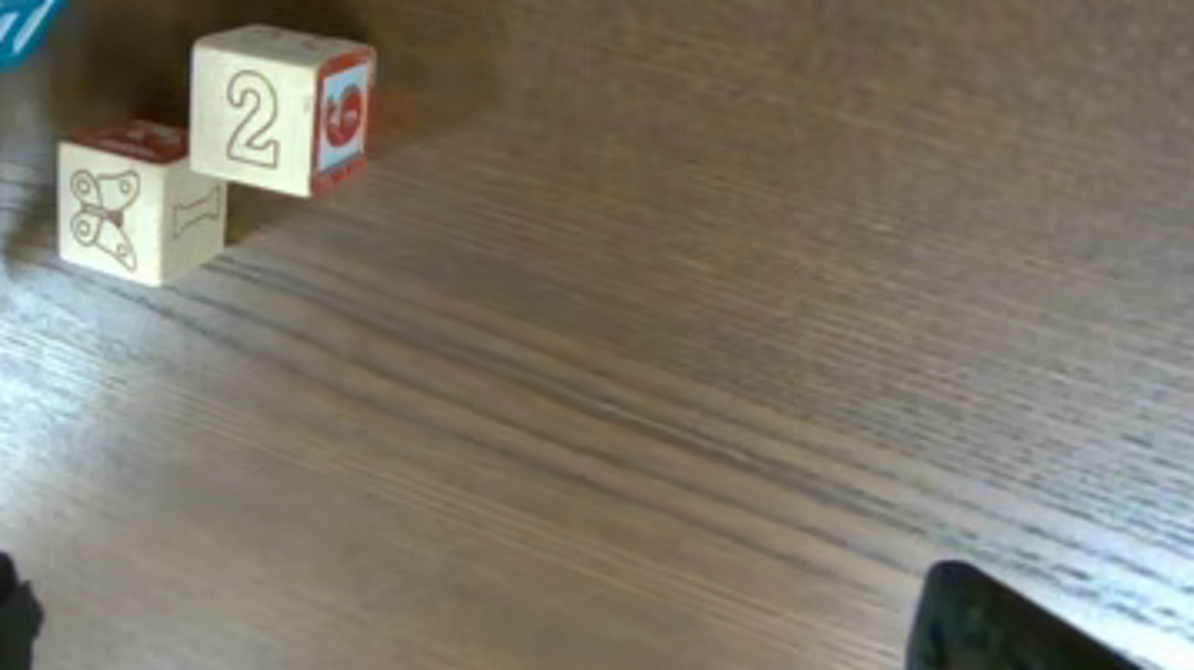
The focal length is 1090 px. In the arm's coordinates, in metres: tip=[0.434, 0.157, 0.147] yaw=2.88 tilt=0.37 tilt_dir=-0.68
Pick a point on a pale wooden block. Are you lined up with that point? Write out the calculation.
Pale wooden block: at (285, 85)
Where the gripper would land: (707, 195)
Offset right in the picture: about -0.085 m
Offset up in the picture: about 0.023 m
Picture right, in the arm's axes = (cos(yaw), sin(yaw)) = (cos(2.88), sin(2.88)) = (-0.966, 0.259)
Picture up, in the arm's axes = (-sin(yaw), cos(yaw)) = (-0.259, -0.966)
Move = offset right * picture right + offset up * picture up = -0.085 * (-0.966, 0.259) + 0.023 * (-0.259, -0.966) = (0.076, -0.044) m
Goal = tip + move = (0.434, 0.157) + (0.076, -0.044) = (0.510, 0.113) m
Distance to move = sqrt(0.076^2 + (-0.044)^2) = 0.088 m
Lined up (within 0.02 m)? 0.088 >= 0.02, so no
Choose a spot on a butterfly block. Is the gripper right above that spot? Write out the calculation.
Butterfly block: at (145, 208)
Where the gripper would land: (707, 195)
Offset right in the picture: about -0.123 m
Offset up in the picture: about -0.008 m
Picture right, in the arm's axes = (cos(yaw), sin(yaw)) = (cos(2.88), sin(2.88)) = (-0.966, 0.259)
Picture up, in the arm's axes = (-sin(yaw), cos(yaw)) = (-0.259, -0.966)
Move = offset right * picture right + offset up * picture up = -0.123 * (-0.966, 0.259) + (-0.008) * (-0.259, -0.966) = (0.121, -0.024) m
Goal = tip + move = (0.434, 0.157) + (0.121, -0.024) = (0.555, 0.133) m
Distance to move = sqrt(0.121^2 + (-0.024)^2) = 0.123 m
Lined up (within 0.02 m)? 0.123 >= 0.02, so no
